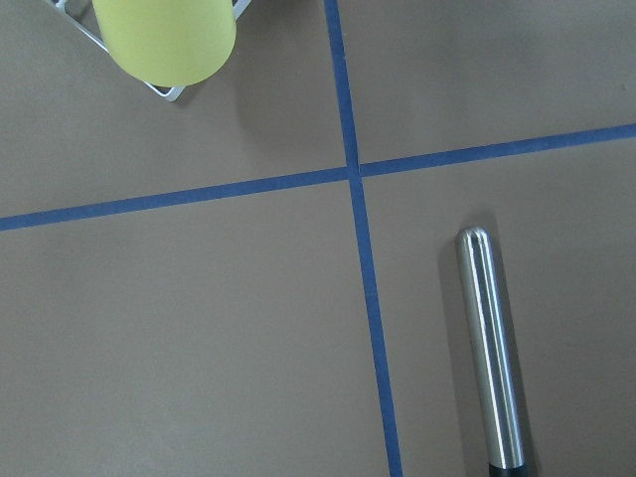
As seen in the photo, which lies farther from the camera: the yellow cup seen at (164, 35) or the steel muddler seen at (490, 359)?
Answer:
the steel muddler
